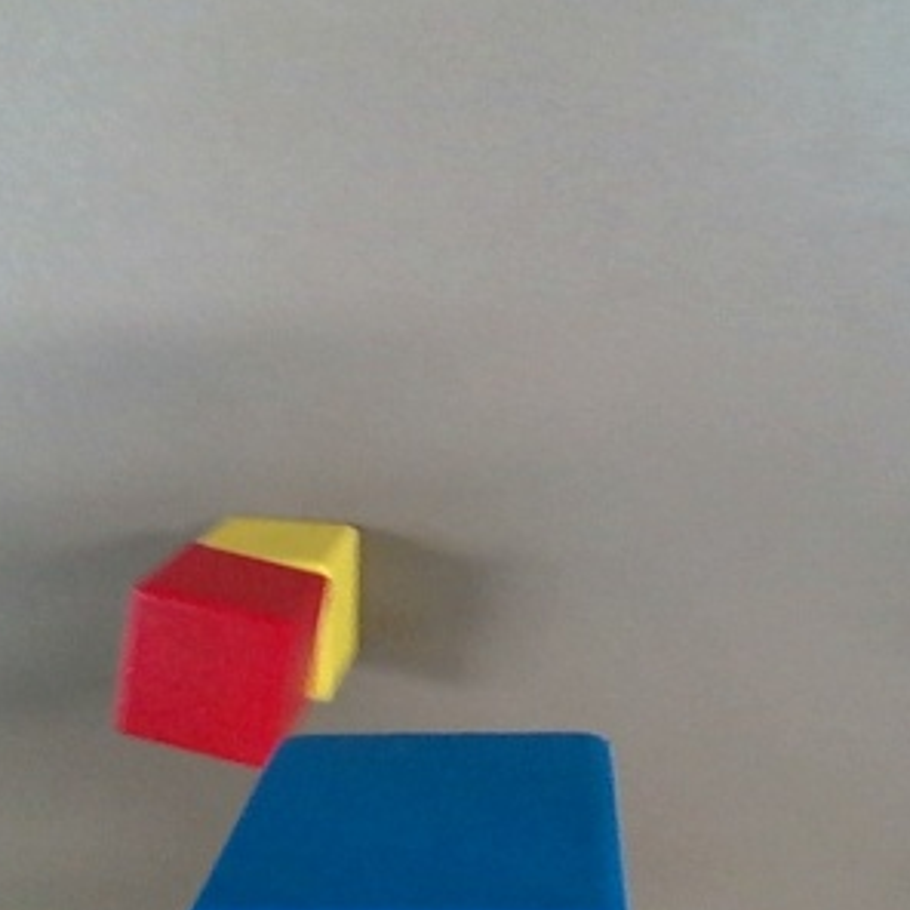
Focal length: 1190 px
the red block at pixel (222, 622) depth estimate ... 34.1 centimeters
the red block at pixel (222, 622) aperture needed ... 5.3 centimeters
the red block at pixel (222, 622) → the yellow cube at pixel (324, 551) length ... 7.0 centimeters
